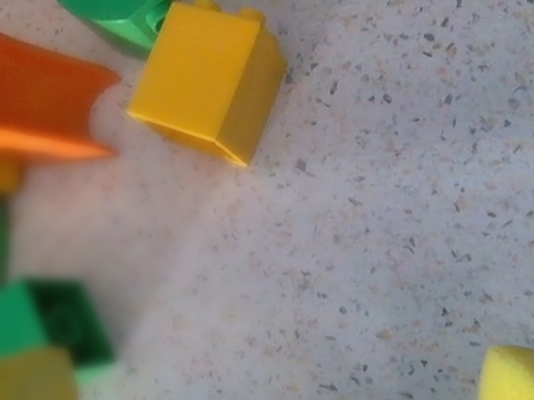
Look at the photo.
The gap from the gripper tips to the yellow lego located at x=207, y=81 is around 9.6 centimeters.
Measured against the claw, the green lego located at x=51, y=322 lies left.
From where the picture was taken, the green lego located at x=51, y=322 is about 16.7 centimeters away.
